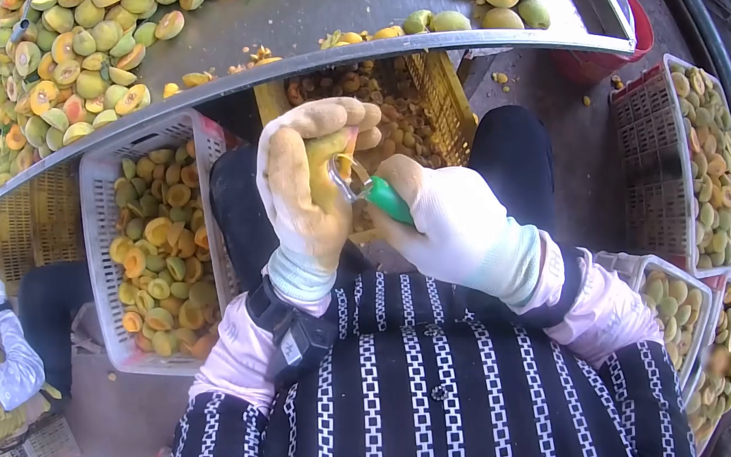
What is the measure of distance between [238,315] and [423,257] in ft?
0.544

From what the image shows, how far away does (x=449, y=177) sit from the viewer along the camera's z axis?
22.6 centimetres

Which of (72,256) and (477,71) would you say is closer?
(477,71)

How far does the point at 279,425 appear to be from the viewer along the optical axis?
0.214 m

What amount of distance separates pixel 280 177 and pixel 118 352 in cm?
74.1

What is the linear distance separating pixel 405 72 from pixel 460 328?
0.752 metres

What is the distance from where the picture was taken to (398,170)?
8.48 inches

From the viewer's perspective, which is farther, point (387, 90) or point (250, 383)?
point (387, 90)

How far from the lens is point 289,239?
0.233 m

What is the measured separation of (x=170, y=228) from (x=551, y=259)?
0.684m

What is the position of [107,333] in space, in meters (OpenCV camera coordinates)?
(-0.588, 0.244, 0.597)

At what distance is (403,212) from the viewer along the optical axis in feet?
0.734

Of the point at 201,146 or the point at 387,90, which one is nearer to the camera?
the point at 201,146

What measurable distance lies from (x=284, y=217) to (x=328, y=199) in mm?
31

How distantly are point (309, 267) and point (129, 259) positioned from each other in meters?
0.592

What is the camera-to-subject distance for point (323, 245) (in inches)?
9.56

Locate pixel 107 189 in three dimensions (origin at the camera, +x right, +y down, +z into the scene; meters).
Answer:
(-0.641, -0.111, 0.676)

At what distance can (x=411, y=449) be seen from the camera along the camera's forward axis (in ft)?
0.590

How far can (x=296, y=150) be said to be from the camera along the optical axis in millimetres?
195

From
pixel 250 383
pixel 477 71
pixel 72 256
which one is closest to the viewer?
pixel 250 383

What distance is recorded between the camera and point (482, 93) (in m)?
0.832

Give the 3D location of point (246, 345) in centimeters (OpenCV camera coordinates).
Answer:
(-9.9, 9.9, 26.5)

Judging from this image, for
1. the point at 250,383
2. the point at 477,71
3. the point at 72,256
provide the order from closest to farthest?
the point at 250,383 < the point at 477,71 < the point at 72,256
